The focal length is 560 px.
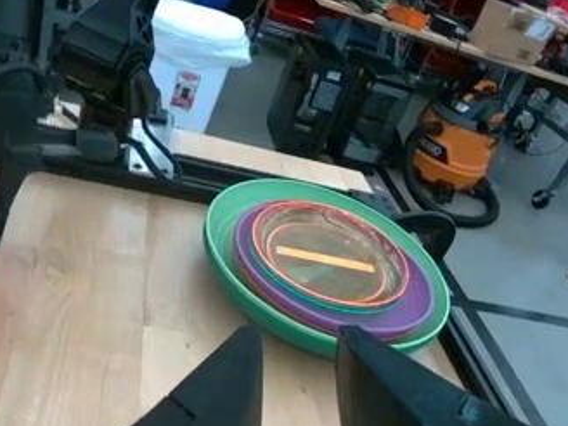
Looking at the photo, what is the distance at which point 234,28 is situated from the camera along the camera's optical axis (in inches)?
95.87

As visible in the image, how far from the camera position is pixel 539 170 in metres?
4.258

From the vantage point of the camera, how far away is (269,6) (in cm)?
427.1

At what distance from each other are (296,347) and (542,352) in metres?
2.073

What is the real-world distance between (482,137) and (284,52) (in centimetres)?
215.2

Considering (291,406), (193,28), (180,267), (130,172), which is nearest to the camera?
(291,406)

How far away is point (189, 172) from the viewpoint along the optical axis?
2.161 feet

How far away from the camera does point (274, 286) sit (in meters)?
0.472

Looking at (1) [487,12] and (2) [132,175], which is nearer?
(2) [132,175]

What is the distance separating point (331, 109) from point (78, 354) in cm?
266.4

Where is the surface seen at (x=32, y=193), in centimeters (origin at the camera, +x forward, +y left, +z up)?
(54.5, 25.4, 2.0)

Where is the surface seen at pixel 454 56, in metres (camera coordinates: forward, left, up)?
(3.574, -1.035, 0.954)

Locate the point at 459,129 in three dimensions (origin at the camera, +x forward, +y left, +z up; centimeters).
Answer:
(307.3, -92.4, 44.0)

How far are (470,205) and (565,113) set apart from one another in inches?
54.88

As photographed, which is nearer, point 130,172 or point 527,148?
point 130,172

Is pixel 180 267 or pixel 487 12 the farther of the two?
pixel 487 12

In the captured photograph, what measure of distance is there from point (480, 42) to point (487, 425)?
335.9 cm

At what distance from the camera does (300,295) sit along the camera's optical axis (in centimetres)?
47.6

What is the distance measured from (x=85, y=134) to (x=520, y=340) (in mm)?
2120

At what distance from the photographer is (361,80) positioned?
292.7 cm

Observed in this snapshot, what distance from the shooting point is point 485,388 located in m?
0.509

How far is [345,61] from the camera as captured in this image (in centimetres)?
301.2

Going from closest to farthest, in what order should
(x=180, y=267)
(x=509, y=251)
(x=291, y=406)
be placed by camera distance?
(x=291, y=406), (x=180, y=267), (x=509, y=251)
